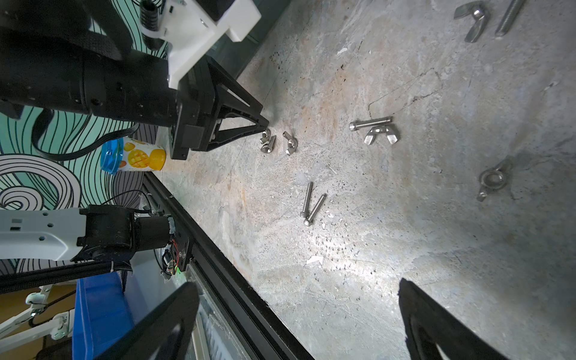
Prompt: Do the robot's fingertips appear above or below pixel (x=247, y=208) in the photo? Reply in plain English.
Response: The robot's fingertips appear below pixel (x=247, y=208) in the photo.

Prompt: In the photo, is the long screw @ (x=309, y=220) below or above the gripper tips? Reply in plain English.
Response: In the photo, the long screw @ (x=309, y=220) is above the gripper tips.

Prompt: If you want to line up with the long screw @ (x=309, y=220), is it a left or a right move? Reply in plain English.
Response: Right for the long screw @ (x=309, y=220).

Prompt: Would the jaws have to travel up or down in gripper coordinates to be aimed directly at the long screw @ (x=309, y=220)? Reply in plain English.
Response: It's down.

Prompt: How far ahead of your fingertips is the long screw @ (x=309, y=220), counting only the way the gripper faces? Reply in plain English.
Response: The long screw @ (x=309, y=220): 4.3 inches.

